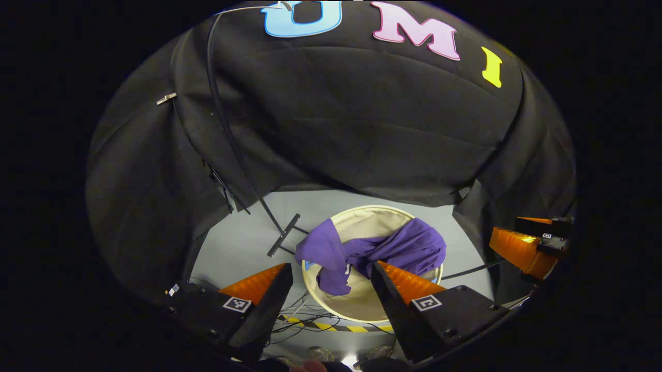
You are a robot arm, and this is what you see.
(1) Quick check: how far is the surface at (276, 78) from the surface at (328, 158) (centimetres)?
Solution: about 43.6 centimetres
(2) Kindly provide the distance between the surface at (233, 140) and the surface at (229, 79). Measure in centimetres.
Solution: about 34.0 centimetres
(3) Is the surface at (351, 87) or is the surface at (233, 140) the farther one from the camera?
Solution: the surface at (351, 87)
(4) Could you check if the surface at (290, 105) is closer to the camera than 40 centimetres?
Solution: no
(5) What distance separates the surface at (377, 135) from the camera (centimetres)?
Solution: about 58.1 centimetres
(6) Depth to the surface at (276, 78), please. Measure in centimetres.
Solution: about 41.5 centimetres
